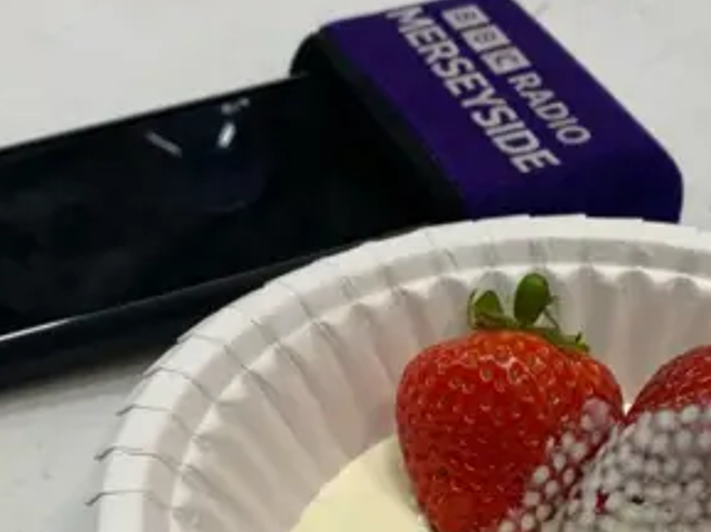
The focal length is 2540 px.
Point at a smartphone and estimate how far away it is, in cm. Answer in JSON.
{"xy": [114, 232], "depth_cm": 43.4}
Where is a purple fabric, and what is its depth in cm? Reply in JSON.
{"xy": [508, 112], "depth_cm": 44.6}
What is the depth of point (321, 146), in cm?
45.6
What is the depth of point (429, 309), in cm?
39.6
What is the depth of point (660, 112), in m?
0.503
